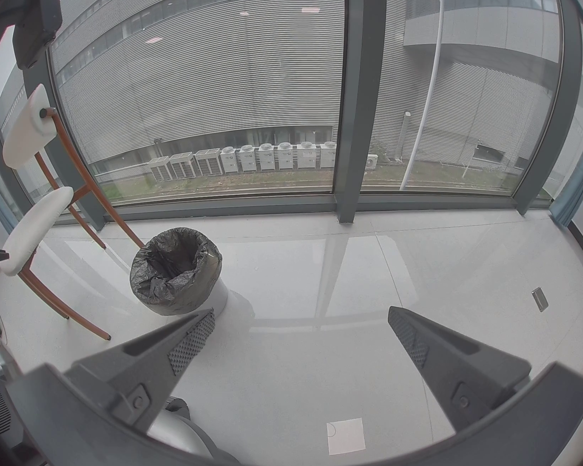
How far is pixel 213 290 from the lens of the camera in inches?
19.73

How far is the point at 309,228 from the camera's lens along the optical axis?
0.802 metres

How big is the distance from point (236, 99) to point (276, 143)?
242mm

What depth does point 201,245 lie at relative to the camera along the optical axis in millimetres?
462

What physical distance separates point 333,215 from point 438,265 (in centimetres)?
51.5

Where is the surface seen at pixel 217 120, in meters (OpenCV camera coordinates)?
(-0.304, -0.451, 0.641)

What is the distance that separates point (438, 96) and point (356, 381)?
109.0 centimetres

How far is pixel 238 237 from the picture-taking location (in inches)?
31.08

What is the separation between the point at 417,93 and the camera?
0.523 metres

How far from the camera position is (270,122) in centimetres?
65.7

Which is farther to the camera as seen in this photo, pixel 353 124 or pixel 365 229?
pixel 365 229

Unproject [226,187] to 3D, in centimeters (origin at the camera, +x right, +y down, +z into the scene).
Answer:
(-33.4, -23.0, 89.6)

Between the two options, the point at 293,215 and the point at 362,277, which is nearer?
the point at 362,277

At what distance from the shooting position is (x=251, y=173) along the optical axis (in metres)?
0.844

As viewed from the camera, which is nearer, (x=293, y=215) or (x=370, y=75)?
(x=370, y=75)

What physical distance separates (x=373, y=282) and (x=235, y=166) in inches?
30.07

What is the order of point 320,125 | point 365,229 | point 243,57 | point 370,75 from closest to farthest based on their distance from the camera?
1. point 370,75
2. point 243,57
3. point 320,125
4. point 365,229

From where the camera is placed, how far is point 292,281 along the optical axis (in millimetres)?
639

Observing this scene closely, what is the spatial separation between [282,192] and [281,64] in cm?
56.0

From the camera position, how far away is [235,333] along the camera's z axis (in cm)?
52.2

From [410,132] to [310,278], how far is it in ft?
2.495

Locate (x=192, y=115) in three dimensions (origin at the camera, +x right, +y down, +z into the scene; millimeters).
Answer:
(-410, -471, 615)

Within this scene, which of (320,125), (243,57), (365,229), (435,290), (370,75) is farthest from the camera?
(365,229)
